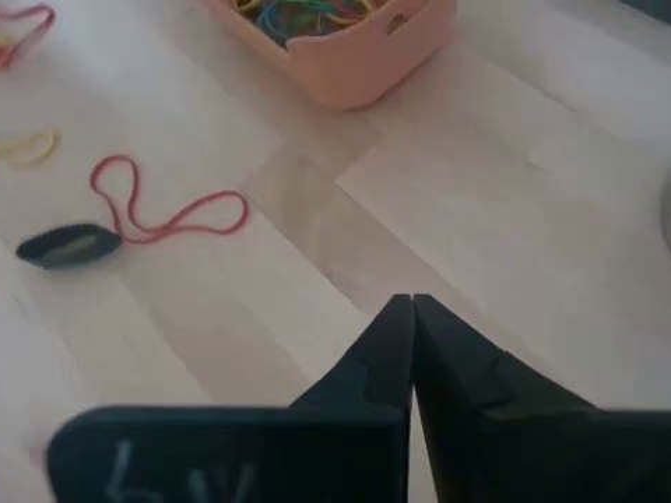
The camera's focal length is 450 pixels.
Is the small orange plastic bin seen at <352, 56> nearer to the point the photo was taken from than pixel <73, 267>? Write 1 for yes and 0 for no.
1
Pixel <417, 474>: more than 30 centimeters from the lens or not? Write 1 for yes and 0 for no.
0
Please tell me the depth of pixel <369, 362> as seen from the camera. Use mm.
Approx. 72 millimeters.
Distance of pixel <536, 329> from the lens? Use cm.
Approx. 23.6 centimeters.
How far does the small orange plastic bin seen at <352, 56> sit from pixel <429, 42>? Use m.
Approx. 0.073 meters.
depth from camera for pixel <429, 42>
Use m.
Approx. 0.298 meters.
